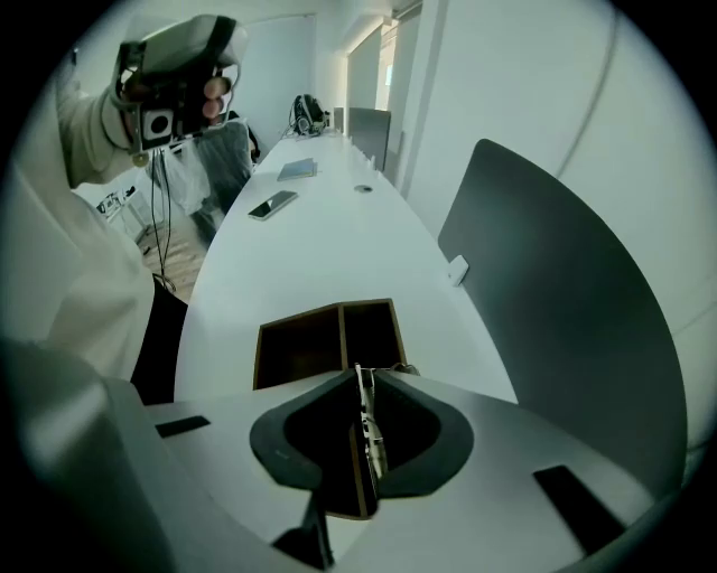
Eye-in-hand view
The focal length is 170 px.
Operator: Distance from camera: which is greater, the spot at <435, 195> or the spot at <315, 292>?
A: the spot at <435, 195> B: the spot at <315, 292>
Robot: A
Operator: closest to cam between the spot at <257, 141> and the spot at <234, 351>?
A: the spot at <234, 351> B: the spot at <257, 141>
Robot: A
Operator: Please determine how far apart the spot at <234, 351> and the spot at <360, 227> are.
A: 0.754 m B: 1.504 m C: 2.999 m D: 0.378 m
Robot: D
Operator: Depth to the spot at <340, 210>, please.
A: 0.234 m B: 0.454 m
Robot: B
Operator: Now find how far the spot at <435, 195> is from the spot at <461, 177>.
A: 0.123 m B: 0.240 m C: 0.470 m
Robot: A
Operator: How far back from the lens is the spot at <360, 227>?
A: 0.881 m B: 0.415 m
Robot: B
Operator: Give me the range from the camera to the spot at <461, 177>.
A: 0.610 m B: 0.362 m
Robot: B
